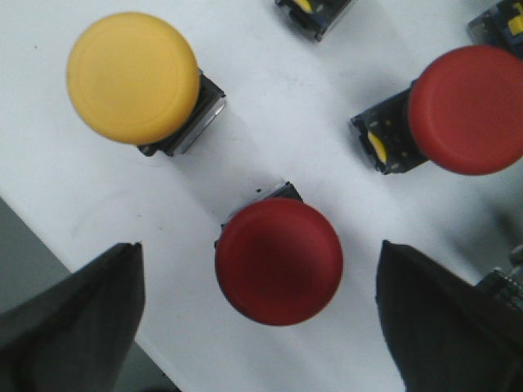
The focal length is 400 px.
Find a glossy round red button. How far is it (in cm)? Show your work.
Pixel: (280, 256)
Opposite edges: (222, 290), (335, 233)
Apparent size = √((335 − 222)² + (290 − 233)²) = 127 px
Actual size ≈ 3.8 cm
Distance from the camera = focal length × actual size ÷ apparent size = 400 × 3.8 ÷ 127 = 12.0 cm
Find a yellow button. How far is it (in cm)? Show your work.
Pixel: (133, 73)
Opposite edges: (86, 30), (180, 125)
Apparent size = √((180 − 86)² + (125 − 30)²) = 134 px
Actual size ≈ 3.8 cm
Distance from the camera = focal length × actual size ÷ apparent size = 400 × 3.8 ÷ 134 = 11.3 cm
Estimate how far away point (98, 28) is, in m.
0.116
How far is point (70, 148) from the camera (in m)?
0.190
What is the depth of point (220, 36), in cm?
19.0
